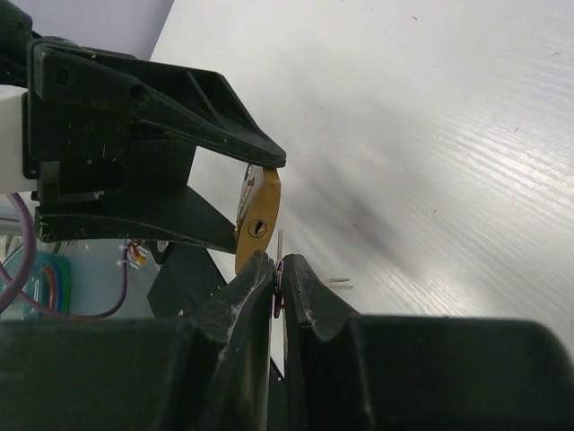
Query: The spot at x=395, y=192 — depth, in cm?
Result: Maybe 26.1 centimetres.
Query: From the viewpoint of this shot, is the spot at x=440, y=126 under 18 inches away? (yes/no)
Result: Yes.
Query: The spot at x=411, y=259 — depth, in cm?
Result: Roughly 24.4 centimetres from the viewpoint.
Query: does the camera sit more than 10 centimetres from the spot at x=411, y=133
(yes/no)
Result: Yes.
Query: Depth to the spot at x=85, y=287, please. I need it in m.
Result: The camera is 0.682 metres from the spot at x=85, y=287.
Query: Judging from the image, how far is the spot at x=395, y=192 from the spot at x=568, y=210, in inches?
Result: Roughly 4.0 inches.
